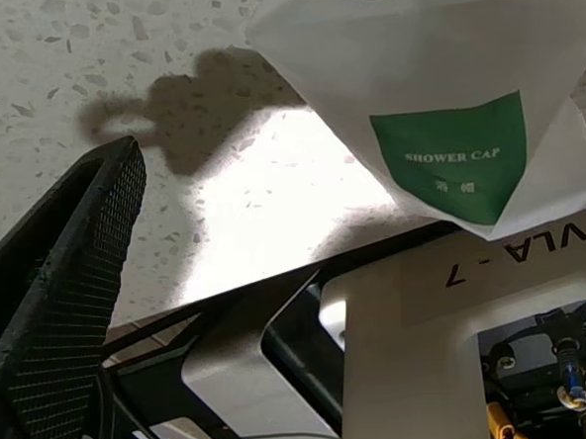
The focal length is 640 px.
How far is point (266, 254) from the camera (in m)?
0.198
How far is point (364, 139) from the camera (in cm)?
12.9
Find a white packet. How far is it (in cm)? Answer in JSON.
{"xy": [435, 75], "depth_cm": 11.6}
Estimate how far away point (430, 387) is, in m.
0.245
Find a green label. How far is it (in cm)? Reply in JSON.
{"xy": [452, 149], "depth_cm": 12.3}
